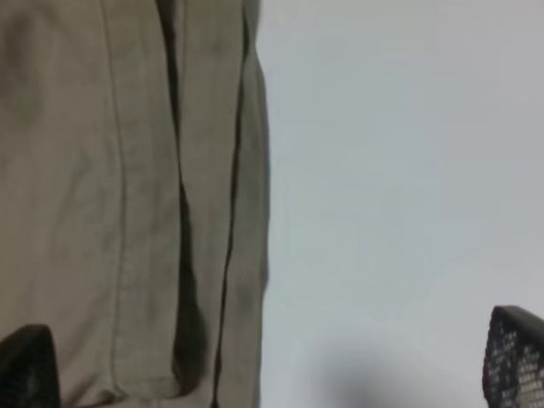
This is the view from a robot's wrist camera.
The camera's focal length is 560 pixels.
Relative to the camera, pixel (306, 295) sits at a depth of 8.3 inches.
Pixel (306, 295) and pixel (75, 189) are 3.9 inches apart.
From the lens, pixel (75, 189) is about 8.8 inches away.
The estimated distance from pixel (312, 299) to pixel (412, 321) is 1.5 inches.
The distance between the lens and pixel (312, 299) is 8.3 inches.
The vector from pixel (107, 90) to pixel (491, 295) has a length of 6.5 inches.
The range from the camera to pixel (491, 295) is 8.1 inches.
The camera's distance to pixel (412, 321) comes out to 8.2 inches.
